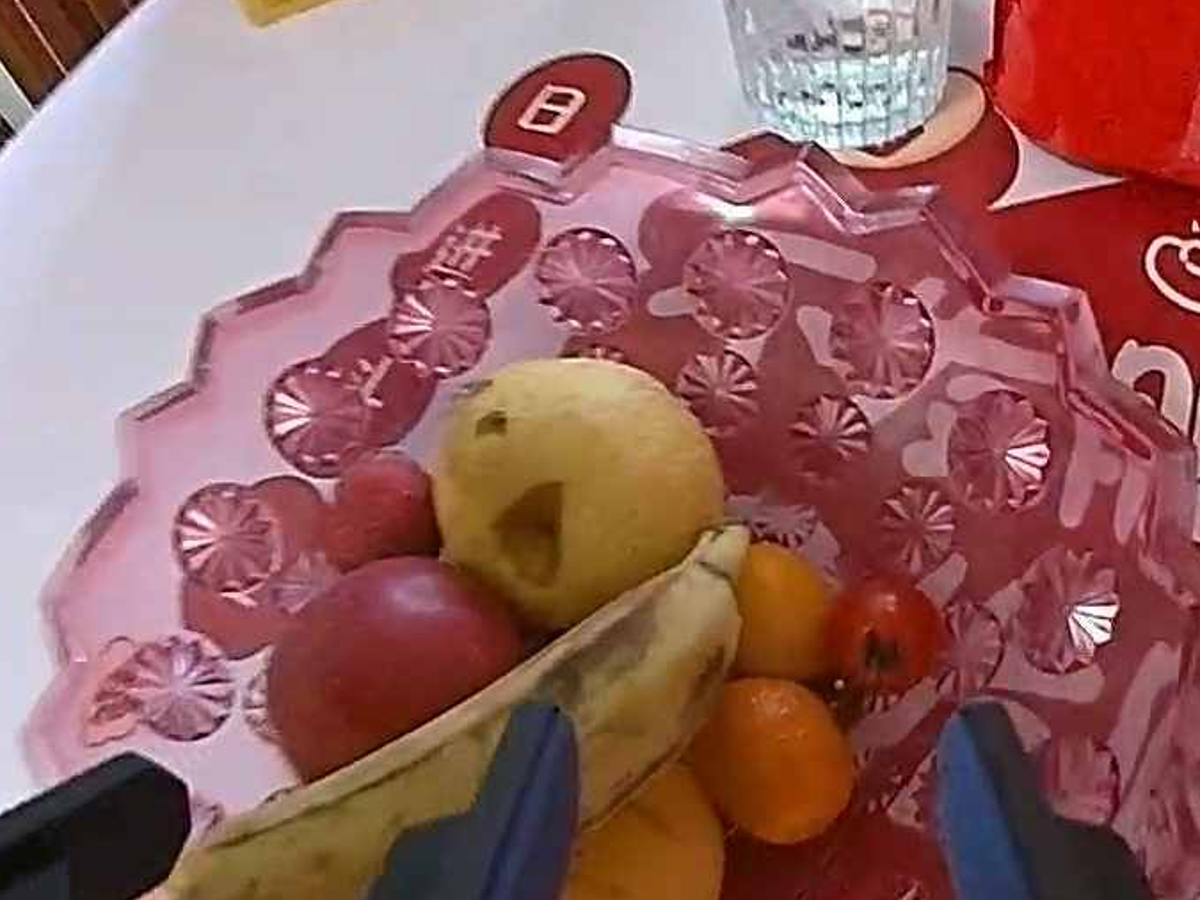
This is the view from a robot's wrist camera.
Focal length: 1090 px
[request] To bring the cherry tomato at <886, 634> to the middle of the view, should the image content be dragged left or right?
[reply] left
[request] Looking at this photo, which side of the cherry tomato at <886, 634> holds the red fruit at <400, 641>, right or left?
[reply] left
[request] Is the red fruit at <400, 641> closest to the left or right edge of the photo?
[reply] left
